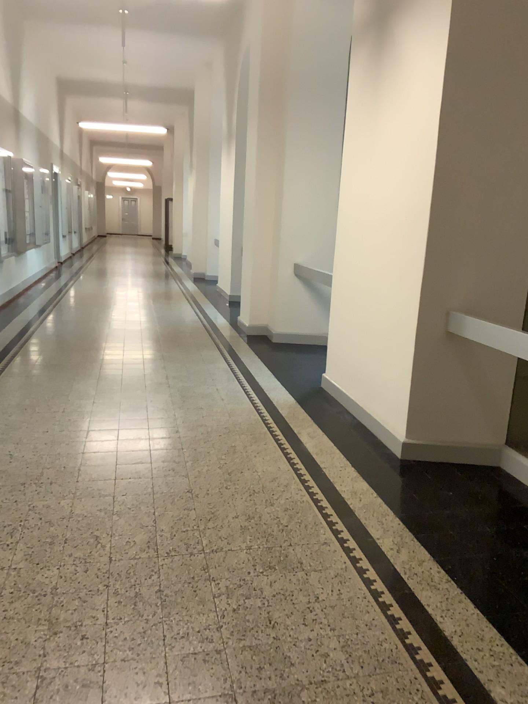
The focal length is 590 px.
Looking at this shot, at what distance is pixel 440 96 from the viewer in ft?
10.7

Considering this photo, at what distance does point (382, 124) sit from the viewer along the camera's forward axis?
4074 mm

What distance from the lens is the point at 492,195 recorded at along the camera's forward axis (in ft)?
11.1

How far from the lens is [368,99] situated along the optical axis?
14.2 feet

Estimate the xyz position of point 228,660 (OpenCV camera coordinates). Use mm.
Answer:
(-124, 1039, 1974)

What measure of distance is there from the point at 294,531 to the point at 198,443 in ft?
3.95

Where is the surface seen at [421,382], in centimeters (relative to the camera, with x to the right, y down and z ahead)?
(96, 20, 363)

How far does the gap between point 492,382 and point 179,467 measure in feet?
6.44

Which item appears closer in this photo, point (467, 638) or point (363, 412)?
point (467, 638)

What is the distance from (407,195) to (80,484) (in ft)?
8.51

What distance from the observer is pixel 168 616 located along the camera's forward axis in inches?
85.4

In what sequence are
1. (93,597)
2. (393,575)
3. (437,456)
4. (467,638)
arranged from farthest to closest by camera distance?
(437,456)
(393,575)
(93,597)
(467,638)

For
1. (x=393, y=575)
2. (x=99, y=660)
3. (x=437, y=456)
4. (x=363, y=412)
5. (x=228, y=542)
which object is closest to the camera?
(x=99, y=660)

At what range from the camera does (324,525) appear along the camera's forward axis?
113 inches

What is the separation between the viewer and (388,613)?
2234 millimetres

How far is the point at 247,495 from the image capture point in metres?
3.15

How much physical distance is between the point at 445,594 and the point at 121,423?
2.50 meters

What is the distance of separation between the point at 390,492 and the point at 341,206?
7.78 feet

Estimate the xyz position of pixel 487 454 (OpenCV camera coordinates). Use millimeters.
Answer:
(1377, 645, 3660)

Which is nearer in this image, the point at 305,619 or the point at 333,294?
the point at 305,619

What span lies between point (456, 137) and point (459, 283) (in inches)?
32.4

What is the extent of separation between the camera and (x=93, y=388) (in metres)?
4.86

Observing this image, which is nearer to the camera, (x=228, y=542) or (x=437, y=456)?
(x=228, y=542)
